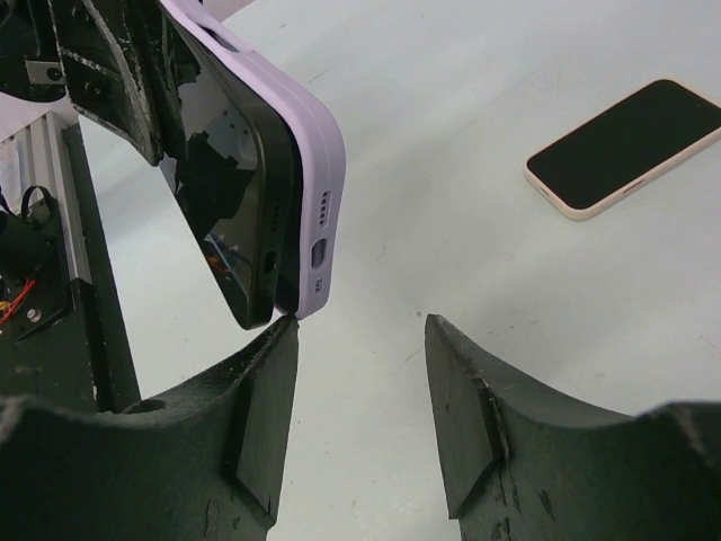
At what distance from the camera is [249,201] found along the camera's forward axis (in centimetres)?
10.9

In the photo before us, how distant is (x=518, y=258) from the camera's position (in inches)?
13.67

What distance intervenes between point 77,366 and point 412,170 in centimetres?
37.7

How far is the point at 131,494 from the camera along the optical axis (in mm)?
50

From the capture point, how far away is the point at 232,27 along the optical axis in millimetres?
649

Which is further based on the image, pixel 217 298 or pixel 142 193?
pixel 142 193

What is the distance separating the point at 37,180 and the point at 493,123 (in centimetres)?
60.4

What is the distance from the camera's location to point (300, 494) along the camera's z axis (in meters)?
0.314

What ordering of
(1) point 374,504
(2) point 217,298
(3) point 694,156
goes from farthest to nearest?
(2) point 217,298
(3) point 694,156
(1) point 374,504

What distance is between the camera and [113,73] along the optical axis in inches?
7.28

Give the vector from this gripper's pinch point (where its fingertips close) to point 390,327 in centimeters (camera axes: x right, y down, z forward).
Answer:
(2.1, 2.7, 20.3)

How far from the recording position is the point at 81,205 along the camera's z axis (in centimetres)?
56.1

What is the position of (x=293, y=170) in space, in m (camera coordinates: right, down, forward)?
(-0.017, -0.024, 0.103)

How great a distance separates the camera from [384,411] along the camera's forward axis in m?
0.323

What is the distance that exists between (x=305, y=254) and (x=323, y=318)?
0.856ft

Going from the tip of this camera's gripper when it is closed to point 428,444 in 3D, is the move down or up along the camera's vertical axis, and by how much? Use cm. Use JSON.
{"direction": "down", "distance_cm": 10.2}

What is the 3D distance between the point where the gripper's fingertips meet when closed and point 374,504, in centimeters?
20.3

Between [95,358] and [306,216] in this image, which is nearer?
[306,216]

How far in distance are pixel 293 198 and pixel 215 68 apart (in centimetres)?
4.1

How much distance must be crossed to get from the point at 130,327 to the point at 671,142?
20.04 inches

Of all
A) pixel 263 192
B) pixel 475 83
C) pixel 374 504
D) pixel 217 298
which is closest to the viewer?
pixel 263 192

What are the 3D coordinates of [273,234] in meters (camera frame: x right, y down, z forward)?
(-0.024, -0.010, 0.113)

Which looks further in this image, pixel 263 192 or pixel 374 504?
pixel 374 504

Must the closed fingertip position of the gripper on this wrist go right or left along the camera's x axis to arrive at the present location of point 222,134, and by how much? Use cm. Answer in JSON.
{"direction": "left", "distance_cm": 3.7}

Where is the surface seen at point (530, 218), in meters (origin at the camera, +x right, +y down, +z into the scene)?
(0.135, -0.045, 0.361)

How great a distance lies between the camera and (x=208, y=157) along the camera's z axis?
0.428 feet

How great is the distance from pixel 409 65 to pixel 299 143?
446 millimetres
